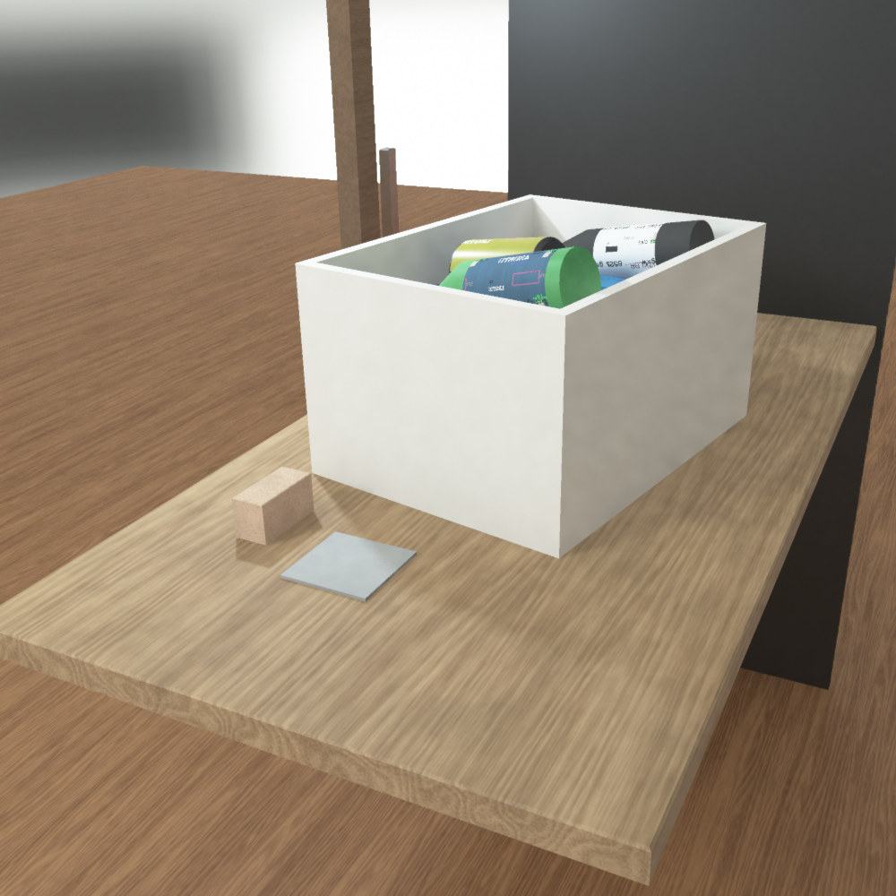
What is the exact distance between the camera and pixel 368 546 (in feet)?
3.089

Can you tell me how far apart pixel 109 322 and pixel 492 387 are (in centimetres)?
310.2

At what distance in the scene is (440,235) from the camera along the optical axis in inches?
45.09

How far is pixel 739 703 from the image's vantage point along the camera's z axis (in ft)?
5.642

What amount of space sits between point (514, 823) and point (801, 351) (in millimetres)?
935

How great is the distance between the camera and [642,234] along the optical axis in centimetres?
111.9

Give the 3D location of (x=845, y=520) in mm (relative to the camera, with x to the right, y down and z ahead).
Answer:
(612, 111, 1624)

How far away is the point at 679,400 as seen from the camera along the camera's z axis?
3.436 feet

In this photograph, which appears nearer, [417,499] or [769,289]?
[417,499]

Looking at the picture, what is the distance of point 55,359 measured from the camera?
336.2cm

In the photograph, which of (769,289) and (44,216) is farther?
(44,216)

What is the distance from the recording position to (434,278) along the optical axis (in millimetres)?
1154

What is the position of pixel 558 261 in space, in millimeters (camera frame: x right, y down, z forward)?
(95, -161, 907)

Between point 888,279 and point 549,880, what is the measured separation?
36.96 inches

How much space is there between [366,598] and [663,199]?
0.941 metres

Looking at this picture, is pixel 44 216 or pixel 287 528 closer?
pixel 287 528

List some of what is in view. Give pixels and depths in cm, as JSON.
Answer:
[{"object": "tile", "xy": [348, 565], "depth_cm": 91.1}]

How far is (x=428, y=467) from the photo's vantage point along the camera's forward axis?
3.222 ft
